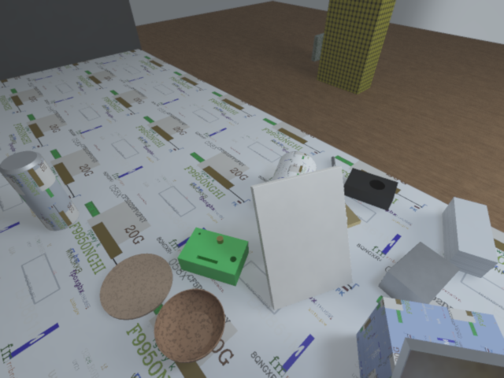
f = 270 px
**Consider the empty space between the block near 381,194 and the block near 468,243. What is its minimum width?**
86 mm

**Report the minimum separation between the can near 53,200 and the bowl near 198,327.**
251 mm

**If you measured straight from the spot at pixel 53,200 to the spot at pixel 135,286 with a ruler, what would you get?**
192 mm

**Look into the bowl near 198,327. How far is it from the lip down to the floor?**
29 mm

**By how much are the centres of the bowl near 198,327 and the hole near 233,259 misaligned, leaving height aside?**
98 mm

